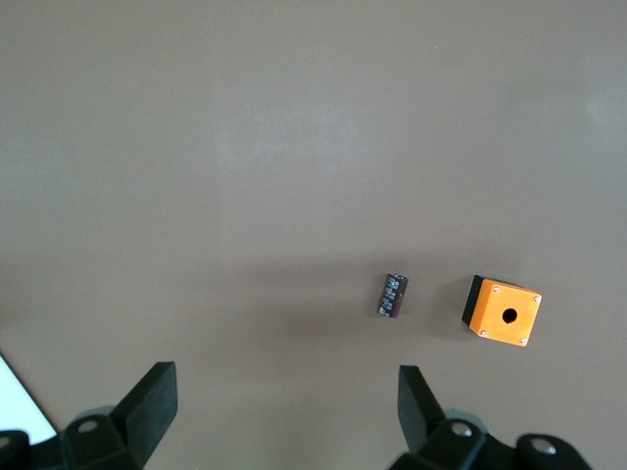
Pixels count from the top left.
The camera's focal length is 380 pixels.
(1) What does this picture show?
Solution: A robot gripper's two black fingers reach in over a plain grey-beige surface holding a small dark cylinder and an orange and black box.
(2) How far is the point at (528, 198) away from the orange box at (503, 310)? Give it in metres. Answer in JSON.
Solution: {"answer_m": 0.175}
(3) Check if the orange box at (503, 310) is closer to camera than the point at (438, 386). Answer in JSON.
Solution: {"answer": true}
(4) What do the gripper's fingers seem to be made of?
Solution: They seem to be made of black plastic or black-coated metal.
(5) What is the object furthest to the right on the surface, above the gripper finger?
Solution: It is a small orange and black box with a round dark hole in its face and a screw near each corner.
